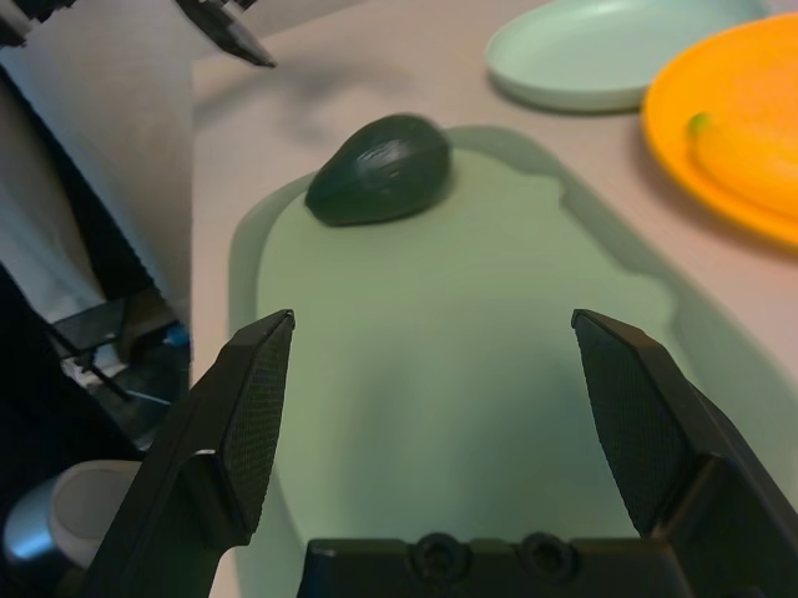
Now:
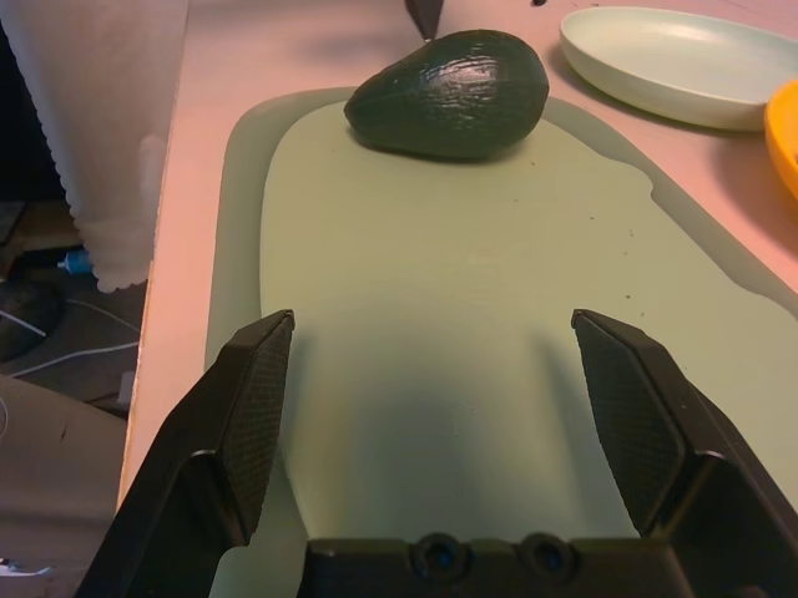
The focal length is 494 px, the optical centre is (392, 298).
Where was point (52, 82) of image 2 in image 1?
[120, 196]
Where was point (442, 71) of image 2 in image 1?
[361, 160]
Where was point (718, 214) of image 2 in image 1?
[620, 202]
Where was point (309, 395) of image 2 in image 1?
[299, 436]
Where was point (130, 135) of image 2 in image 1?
[189, 218]
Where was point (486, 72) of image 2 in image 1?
[392, 153]
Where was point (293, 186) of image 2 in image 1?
[279, 277]
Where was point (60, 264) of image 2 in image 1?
[165, 340]
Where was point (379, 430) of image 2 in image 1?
[345, 450]
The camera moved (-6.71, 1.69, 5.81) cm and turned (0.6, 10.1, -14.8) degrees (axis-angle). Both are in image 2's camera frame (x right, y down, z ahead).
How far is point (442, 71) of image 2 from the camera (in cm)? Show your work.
In image 1: (361, 160)
Lens distortion: small
Corrected for the turn = (361, 160) rotated by (-0.6, -10.1, 14.8) degrees = (310, 148)
Parallax in x = 310 - 442 = -132 px
Pixels from centre = 310 - 392 = -82 px
Depth = (focal length * move right - pixels from centre * move ahead) / parallax = (494 * (-6.71) - (-82) * 5.81) / (-132) = (-3314.74 - (-476.42)) / (-132) = -2838.32 / (-132) = 21.5 cm
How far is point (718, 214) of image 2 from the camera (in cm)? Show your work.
In image 1: (620, 202)
Lens distortion: small
Corrected for the turn = (620, 202) rotated by (-0.6, -10.1, 14.8) degrees = (537, 260)
Parallax in x = 537 - 718 = -181 px
Pixels from centre = 537 - 392 = 145 px
Depth = (focal length * move right - pixels from centre * move ahead) / parallax = (494 * (-6.71) - 145 * 5.81) / (-181) = (-3314.74 - 842.45) / (-181) = -4157.19 / (-181) = 23.0 cm
